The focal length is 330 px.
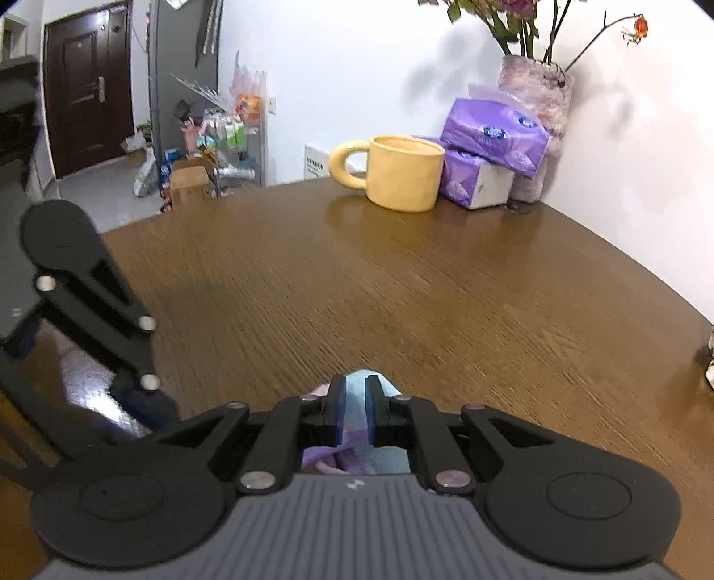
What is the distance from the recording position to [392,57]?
737 mm

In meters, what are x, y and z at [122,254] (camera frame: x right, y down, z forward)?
(-0.248, -0.039, 0.287)

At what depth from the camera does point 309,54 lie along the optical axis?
3.409ft

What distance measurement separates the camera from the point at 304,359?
8.13 inches

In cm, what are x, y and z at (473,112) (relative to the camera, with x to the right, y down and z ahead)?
(15.4, -23.6, 37.7)

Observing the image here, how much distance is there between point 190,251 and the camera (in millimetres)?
298

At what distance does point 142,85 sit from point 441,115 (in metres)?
3.977

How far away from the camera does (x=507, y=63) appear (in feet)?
1.314

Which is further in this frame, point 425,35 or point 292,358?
point 425,35

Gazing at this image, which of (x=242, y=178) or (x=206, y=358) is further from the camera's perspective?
(x=242, y=178)

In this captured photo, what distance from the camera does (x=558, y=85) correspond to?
0.366m

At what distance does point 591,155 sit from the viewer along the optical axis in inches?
17.29

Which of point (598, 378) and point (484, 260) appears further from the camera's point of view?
point (484, 260)

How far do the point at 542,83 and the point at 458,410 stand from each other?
0.481 meters

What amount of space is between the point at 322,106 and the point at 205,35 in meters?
1.818

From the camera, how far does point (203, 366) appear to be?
19.3 cm

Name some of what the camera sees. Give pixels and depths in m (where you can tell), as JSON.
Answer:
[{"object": "yellow mug", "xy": [402, 178], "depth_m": 0.379}, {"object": "light-blue cloth", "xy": [357, 393]}, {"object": "flower vase", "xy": [536, 116]}]

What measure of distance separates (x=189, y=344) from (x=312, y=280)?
0.371 ft
